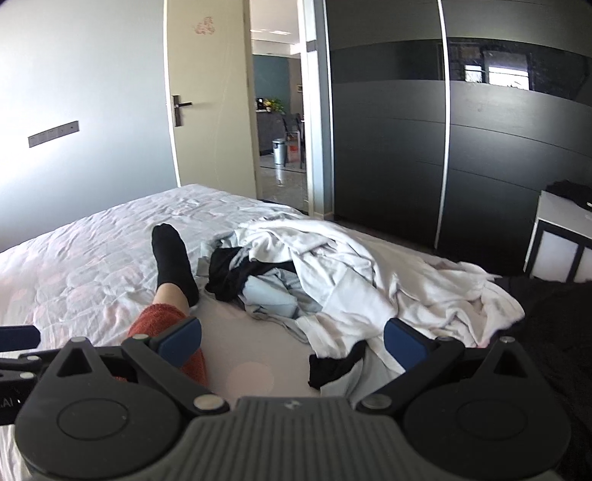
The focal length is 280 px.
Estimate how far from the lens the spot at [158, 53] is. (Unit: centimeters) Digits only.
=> 173
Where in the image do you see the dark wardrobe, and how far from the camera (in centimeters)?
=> [489, 148], 116 centimeters
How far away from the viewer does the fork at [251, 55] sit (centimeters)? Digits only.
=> No fork visible.
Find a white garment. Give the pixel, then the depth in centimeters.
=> [375, 270], 48 centimeters
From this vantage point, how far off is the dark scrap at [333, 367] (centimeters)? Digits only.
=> 38
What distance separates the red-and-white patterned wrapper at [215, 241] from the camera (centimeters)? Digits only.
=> No red-and-white patterned wrapper in this image.
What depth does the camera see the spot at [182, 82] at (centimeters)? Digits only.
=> 191
